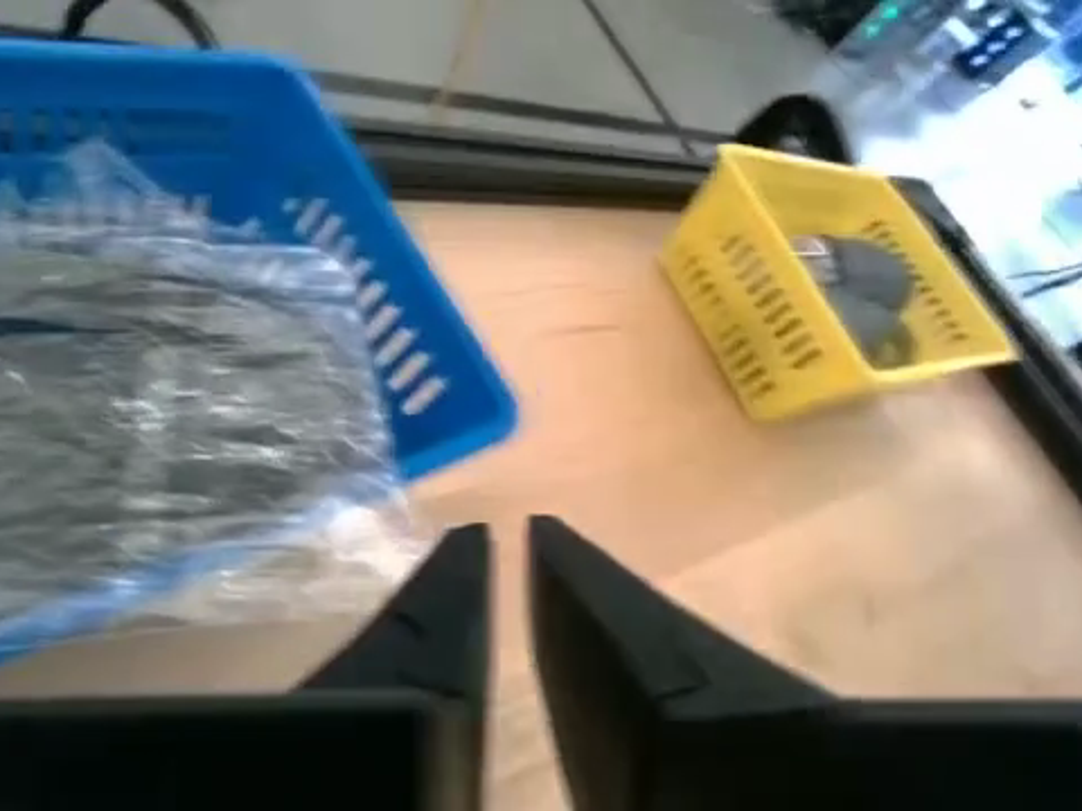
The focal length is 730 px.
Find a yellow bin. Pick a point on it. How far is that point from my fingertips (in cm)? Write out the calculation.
Where the fingertips would meet: at (502, 541), depth ≈ 11.0 cm
Yellow bin: at (735, 280), depth ≈ 30.5 cm
Forward = object depth - fingertip depth = 30.5 - 11.0 = 19.5 cm
Right of the fingertips ≈ 11.6 cm
Down from the fingertips ≈ -7.5 cm
Distance = √(forward² + right² + down²) = √(19.5² + 11.6² + (-7.5)²) = 23.9 cm
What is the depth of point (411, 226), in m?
0.265
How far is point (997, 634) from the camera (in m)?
0.309
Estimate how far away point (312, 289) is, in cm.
16.9
